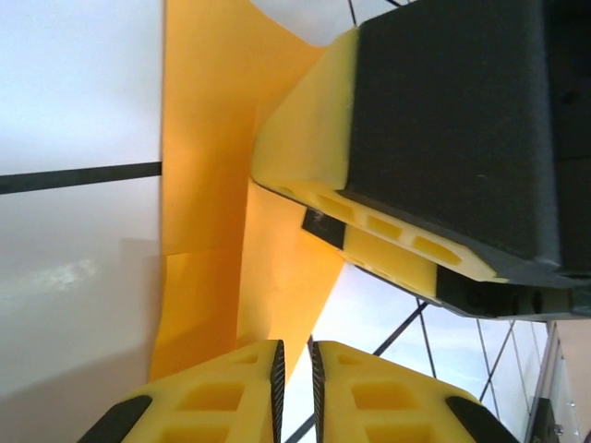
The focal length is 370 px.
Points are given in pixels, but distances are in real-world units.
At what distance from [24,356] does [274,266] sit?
76mm

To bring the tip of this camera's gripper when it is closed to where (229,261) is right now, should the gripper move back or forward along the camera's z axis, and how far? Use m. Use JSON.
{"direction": "forward", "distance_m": 0.025}

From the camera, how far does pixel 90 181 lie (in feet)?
0.296

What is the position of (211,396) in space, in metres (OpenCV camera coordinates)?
(-0.016, 0.034, 0.072)

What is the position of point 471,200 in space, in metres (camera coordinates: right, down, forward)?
(0.030, -0.004, 0.060)

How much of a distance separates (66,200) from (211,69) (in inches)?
2.56

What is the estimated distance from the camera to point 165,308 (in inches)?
3.95

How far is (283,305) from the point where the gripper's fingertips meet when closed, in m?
0.039

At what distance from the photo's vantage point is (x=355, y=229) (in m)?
0.142

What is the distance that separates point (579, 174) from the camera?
63 millimetres

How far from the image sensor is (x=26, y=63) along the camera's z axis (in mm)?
83

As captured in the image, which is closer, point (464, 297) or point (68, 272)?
point (68, 272)

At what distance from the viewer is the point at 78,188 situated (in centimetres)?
8.8

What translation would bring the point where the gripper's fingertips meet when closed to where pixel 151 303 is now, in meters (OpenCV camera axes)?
(-0.039, -0.013, 0.004)

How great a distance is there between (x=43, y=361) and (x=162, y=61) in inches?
3.40

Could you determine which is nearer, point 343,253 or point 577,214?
point 577,214

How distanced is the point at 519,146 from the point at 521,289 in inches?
2.61

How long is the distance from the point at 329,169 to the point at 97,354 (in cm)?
6.9

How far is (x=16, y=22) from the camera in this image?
0.271 ft

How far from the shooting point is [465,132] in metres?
0.063

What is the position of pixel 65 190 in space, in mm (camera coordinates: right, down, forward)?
(-54, -8, 85)

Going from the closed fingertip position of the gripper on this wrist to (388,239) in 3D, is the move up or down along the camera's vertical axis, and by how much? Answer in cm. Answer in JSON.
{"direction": "up", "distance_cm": 3.1}

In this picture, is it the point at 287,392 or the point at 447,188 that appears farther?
the point at 287,392

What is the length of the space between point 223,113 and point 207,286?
59 millimetres

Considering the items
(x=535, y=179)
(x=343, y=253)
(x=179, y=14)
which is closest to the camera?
(x=535, y=179)

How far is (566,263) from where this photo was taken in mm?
60

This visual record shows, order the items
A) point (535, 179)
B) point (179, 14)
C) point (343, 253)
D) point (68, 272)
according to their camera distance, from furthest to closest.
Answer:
point (343, 253) → point (179, 14) → point (68, 272) → point (535, 179)
